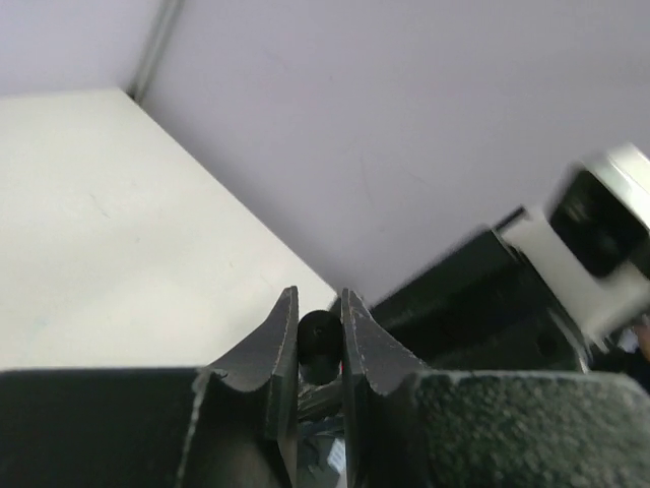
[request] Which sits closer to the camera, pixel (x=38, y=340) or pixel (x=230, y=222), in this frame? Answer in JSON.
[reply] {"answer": "pixel (x=38, y=340)"}
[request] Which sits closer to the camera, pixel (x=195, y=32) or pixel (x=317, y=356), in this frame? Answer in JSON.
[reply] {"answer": "pixel (x=317, y=356)"}
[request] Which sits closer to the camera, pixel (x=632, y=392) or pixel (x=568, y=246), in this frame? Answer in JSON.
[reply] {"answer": "pixel (x=632, y=392)"}
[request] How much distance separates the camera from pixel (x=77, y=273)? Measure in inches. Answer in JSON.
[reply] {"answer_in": 22.8}
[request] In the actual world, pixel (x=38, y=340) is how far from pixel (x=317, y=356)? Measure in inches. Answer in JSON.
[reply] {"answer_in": 20.5}
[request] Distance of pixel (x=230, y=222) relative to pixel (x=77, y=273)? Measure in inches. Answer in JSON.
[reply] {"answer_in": 13.0}
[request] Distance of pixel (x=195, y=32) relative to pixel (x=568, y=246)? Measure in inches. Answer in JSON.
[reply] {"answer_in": 35.8}
